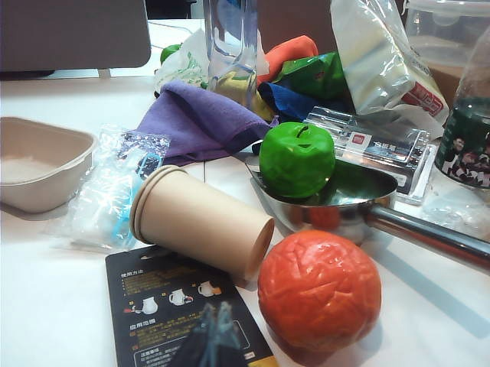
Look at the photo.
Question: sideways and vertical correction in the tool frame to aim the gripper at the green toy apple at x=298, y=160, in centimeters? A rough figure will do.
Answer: Aligning the claw with the green toy apple at x=298, y=160 in the gripper's frame takes 5 cm to the right and 6 cm down.

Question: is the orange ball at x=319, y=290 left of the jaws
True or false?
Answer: False.

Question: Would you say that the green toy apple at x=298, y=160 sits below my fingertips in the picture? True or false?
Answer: False.

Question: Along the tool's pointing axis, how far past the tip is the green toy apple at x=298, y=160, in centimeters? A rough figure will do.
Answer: Approximately 24 cm.

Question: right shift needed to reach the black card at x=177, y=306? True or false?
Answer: False.

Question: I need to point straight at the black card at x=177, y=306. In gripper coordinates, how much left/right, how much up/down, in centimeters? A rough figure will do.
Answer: The sideways and vertical offset from the gripper's axis to the black card at x=177, y=306 is 5 cm to the left and 12 cm down.

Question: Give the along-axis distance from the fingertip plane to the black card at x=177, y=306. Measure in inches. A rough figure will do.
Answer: About 4 in, forward only.

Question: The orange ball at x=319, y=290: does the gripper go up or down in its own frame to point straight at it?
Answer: To aim directly at the orange ball at x=319, y=290, the end effector must shift, in its own frame, down.

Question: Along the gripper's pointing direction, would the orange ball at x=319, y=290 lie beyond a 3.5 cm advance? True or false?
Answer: True.

